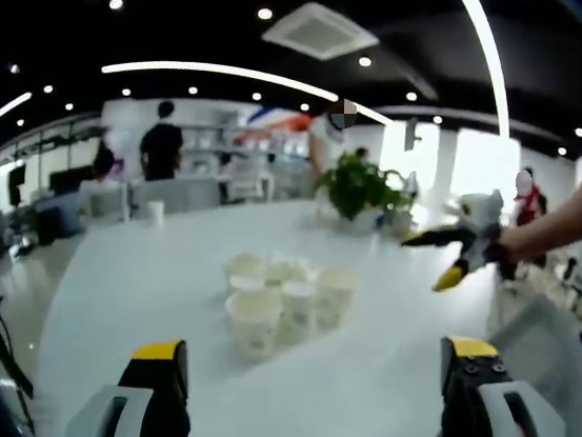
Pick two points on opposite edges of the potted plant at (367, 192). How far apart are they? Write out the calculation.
True size ≈ 29.7 cm
Opposite edges: (340, 157), (385, 216)
Apparent size = √((385 − 340)² + (216 − 157)²) = 74 px
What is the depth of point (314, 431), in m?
0.186
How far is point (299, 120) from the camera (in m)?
5.279
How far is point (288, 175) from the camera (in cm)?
335.4
